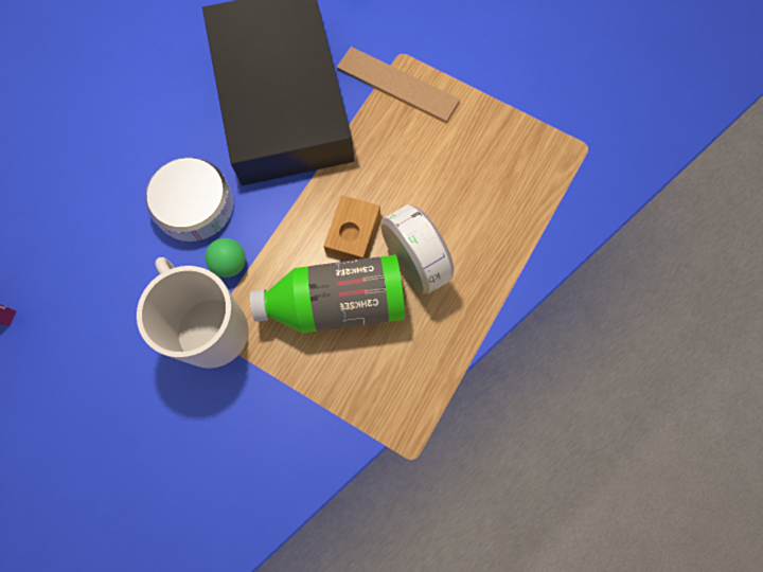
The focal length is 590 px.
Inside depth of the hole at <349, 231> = 10 millimeters
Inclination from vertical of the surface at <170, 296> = 3 deg
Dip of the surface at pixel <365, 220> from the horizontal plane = 0 deg
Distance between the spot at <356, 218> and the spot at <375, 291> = 103 millimeters
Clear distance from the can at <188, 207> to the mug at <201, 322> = 38 millimeters
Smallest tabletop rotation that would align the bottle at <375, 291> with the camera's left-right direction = 8 deg
